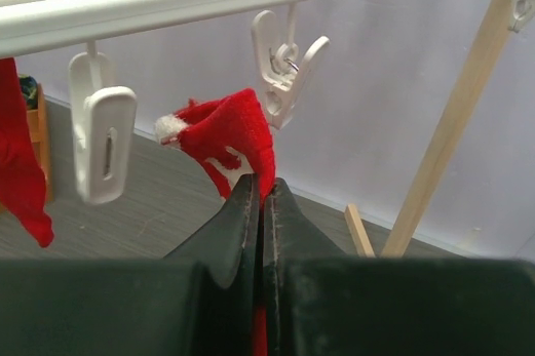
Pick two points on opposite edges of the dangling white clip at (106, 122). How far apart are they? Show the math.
True size ≈ 2.0 cm
Opposite edges: (73, 124), (133, 121)
Apparent size = √((133 - 73)² + (124 - 121)²) = 60 px
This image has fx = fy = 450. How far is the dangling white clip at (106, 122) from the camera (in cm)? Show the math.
Depth = focal length · true size / apparent size = 450 · 2.0 / 60 = 15.0 cm
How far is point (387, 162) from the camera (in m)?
0.662
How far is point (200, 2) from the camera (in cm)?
13.8
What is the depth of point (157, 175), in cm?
72.3
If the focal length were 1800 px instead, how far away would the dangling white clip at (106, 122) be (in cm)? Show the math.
Depth = focal length · true size / apparent size = 1800 · 2.0 / 60 = 60.0 cm
